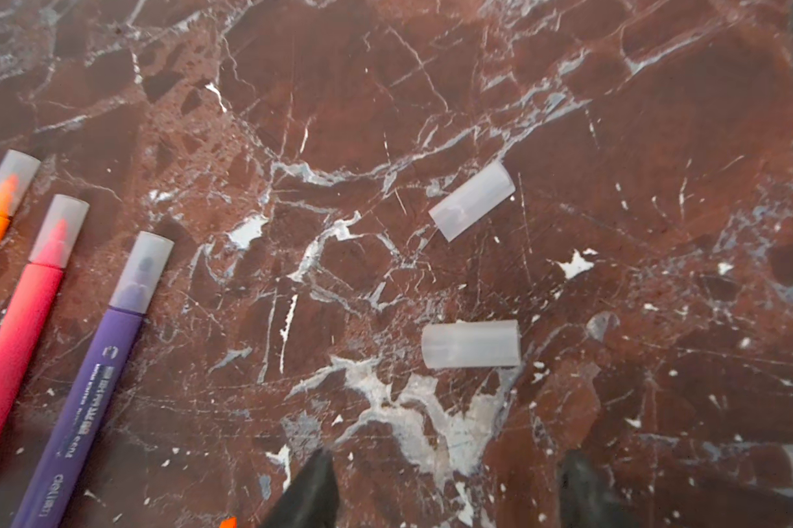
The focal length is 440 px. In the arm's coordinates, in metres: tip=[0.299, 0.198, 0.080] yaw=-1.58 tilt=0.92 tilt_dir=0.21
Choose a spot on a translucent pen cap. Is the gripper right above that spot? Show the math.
Translucent pen cap: at (148, 258)
Where the gripper would land: (498, 453)
Offset right in the image ~ -0.167 m
Offset up in the image ~ 0.077 m
Image right, in the arm's axes = (cos(yaw), sin(yaw)) = (cos(-1.58), sin(-1.58)) = (-0.009, -1.000)
Image up, in the arm's axes = (-sin(yaw), cos(yaw)) = (1.000, -0.009)
Move = offset right * image right + offset up * image up = -0.167 * (-0.009, -1.000) + 0.077 * (1.000, -0.009) = (0.079, 0.166) m
Target = tip + move = (0.299, 0.198) + (0.079, 0.166) = (0.378, 0.364) m
Length of the move = sqrt(0.079**2 + 0.166**2) = 0.184 m
Lined up (within 0.02 m)? 0.184 >= 0.02, so no
